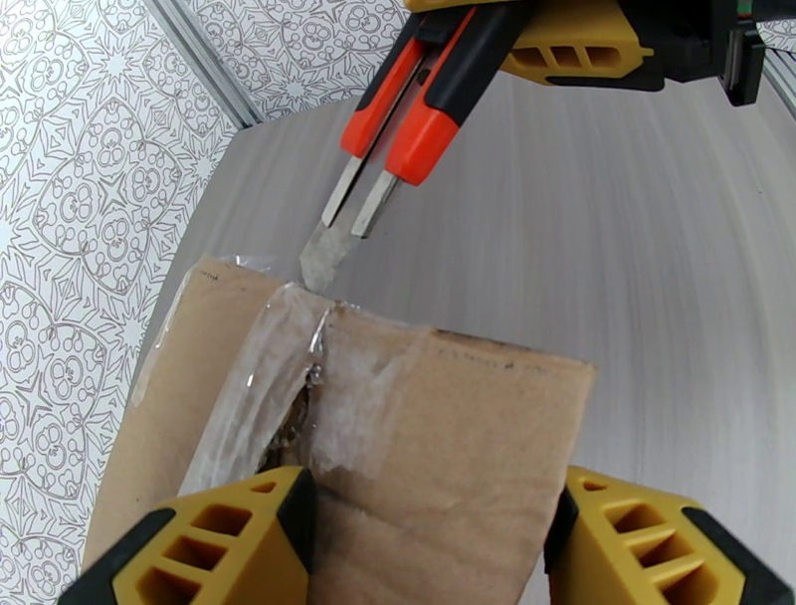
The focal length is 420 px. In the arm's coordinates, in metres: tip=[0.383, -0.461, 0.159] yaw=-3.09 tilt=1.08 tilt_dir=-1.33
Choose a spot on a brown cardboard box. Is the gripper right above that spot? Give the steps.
Brown cardboard box: at (443, 436)
Where the gripper would land: (431, 494)
Gap right in the image ~ 0.008 m
Gap up in the image ~ 0.011 m
Image right, in the arm's axes = (cos(yaw), sin(yaw)) = (cos(-3.09), sin(-3.09)) = (-0.999, -0.052)
Image up, in the arm's axes = (-sin(yaw), cos(yaw)) = (0.052, -0.999)
Move = gap right * image right + gap up * image up = 0.008 * (-0.999, -0.052) + 0.011 * (0.052, -0.999) = (-0.007, -0.011) m
New position = tip + move = (0.383, -0.461) + (-0.007, -0.011) = (0.376, -0.472) m
Distance to move = sqrt((-0.007)**2 + (-0.011)**2) = 0.013 m
Lined up (within 0.02 m)? 0.013 < 0.02, so yes
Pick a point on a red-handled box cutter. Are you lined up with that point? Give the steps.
Red-handled box cutter: at (474, 39)
Where the gripper would land: (431, 494)
Gap right in the image ~ 0.030 m
Gap up in the image ~ 0.092 m
Image right, in the arm's axes = (cos(yaw), sin(yaw)) = (cos(-3.09), sin(-3.09)) = (-0.999, -0.052)
Image up, in the arm's axes = (-sin(yaw), cos(yaw)) = (0.052, -0.999)
Move = gap right * image right + gap up * image up = 0.030 * (-0.999, -0.052) + 0.092 * (0.052, -0.999) = (-0.025, -0.093) m
New position = tip + move = (0.383, -0.461) + (-0.025, -0.093) = (0.358, -0.554) m
Distance to move = sqrt((-0.025)**2 + (-0.093)**2) = 0.096 m
Lined up (within 0.02 m)? 0.096 >= 0.02, so no
